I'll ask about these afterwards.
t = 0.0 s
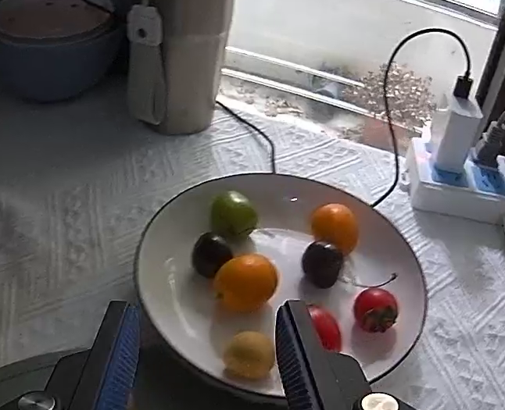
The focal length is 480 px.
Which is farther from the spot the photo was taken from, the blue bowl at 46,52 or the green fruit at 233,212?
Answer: The blue bowl.
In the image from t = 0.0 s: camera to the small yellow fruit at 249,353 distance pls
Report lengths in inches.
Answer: 9.4 inches.
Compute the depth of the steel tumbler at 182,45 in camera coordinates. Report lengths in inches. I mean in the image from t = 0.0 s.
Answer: 14.0 inches.
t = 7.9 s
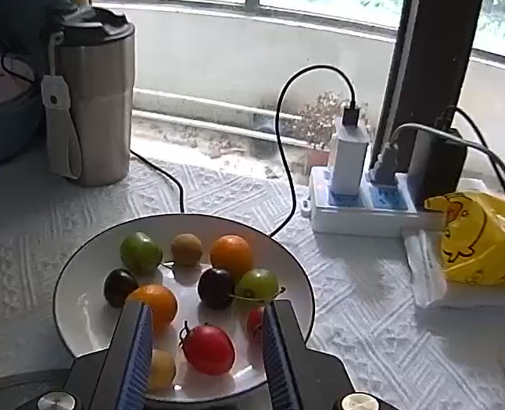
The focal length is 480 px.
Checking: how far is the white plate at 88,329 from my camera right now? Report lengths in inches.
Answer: 12.1 inches.
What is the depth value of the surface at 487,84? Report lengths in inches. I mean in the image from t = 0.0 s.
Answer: 18.1 inches.
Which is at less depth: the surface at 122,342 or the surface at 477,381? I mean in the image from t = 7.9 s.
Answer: The surface at 122,342.
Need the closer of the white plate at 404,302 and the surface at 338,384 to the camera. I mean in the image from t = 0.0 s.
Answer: The surface at 338,384.
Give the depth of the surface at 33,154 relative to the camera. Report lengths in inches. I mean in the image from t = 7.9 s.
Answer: 19.2 inches.
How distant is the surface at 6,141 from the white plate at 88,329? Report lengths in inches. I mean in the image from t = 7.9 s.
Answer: 9.5 inches.
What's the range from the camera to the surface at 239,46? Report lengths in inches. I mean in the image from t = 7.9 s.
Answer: 73.4 inches.
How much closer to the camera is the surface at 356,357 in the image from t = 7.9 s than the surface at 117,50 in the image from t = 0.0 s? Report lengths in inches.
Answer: 4.0 inches.
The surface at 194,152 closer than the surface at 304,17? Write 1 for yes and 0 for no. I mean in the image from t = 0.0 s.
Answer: 1
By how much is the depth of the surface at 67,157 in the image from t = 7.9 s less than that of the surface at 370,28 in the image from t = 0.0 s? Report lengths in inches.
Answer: 51.3 inches.
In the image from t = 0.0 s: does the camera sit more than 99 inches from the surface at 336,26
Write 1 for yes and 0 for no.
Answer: 0
